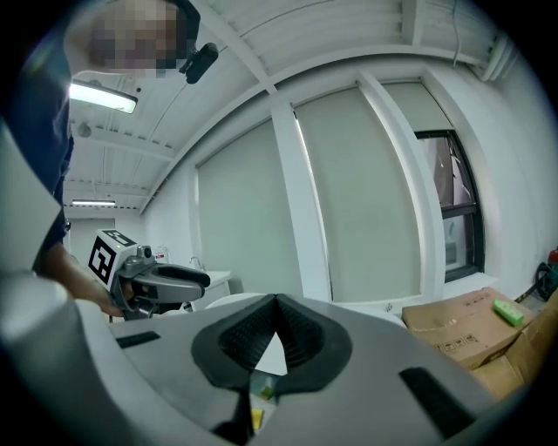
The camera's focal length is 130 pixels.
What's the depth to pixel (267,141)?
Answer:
4.2 ft
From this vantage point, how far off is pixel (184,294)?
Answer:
0.5 ft
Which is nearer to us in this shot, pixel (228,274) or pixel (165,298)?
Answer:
pixel (165,298)
